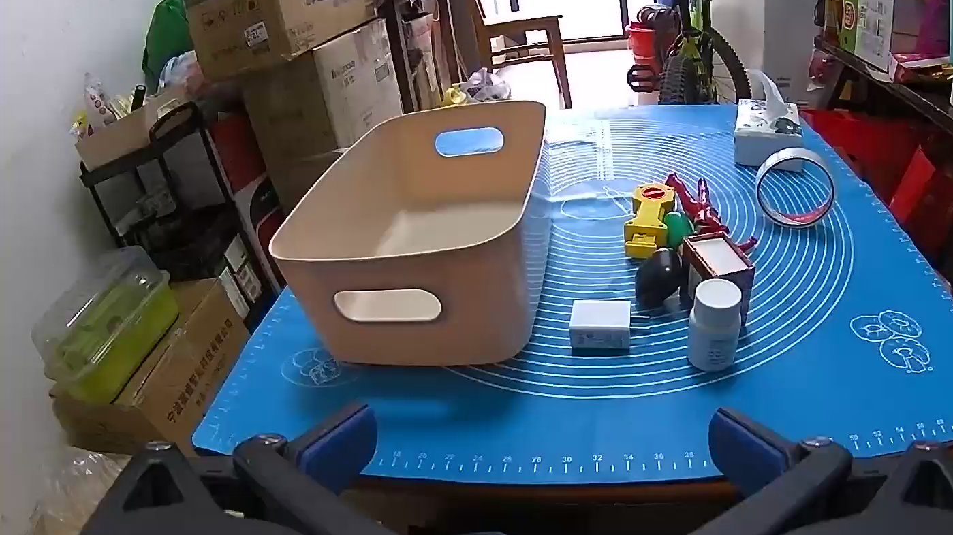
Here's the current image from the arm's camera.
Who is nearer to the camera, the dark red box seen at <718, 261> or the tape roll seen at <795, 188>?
dark red box
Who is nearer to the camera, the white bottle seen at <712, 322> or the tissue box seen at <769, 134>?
white bottle
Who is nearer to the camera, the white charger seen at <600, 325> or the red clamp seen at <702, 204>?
white charger
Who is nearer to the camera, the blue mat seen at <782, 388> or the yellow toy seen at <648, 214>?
blue mat
